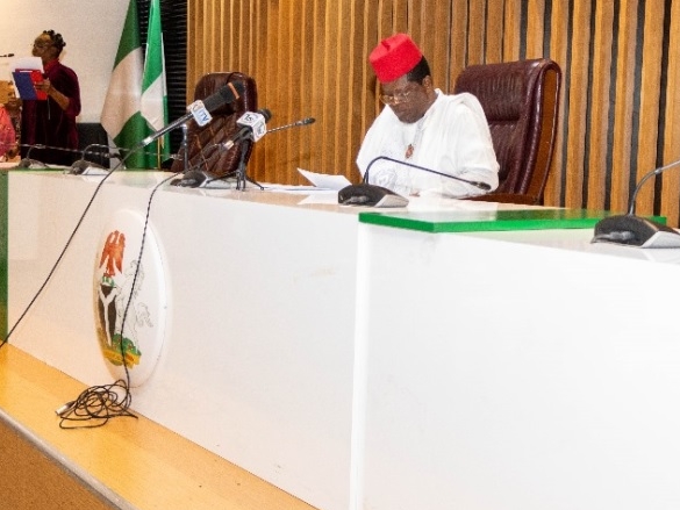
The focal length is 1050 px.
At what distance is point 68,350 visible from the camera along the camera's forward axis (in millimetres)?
2777

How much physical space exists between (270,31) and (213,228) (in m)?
4.84

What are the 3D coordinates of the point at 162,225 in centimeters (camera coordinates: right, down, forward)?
(-37, -6, 222)

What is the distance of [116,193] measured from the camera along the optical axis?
2451 millimetres

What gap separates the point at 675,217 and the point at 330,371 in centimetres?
269

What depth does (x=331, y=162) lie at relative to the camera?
20.0 feet

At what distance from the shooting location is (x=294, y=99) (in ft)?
21.3

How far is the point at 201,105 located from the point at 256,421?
2.52 ft

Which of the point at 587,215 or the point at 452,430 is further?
the point at 587,215

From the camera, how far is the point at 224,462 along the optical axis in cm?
203

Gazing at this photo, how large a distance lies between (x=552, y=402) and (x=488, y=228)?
12.5 inches

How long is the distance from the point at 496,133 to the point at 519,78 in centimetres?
20

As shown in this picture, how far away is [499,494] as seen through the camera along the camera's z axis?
1403mm

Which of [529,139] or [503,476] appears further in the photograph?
[529,139]

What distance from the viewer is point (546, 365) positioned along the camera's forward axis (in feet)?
4.34

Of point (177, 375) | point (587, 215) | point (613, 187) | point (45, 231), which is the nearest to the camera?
point (587, 215)

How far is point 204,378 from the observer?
82.4 inches

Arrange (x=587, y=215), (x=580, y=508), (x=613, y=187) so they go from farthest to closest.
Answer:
1. (x=613, y=187)
2. (x=587, y=215)
3. (x=580, y=508)

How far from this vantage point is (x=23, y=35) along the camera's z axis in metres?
8.41

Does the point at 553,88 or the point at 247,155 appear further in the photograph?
the point at 553,88

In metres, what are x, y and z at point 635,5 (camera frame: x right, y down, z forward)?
(1.18, -1.00, 4.14)

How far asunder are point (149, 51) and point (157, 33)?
0.14m

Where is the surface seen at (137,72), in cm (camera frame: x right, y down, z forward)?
(-142, -128, 745)
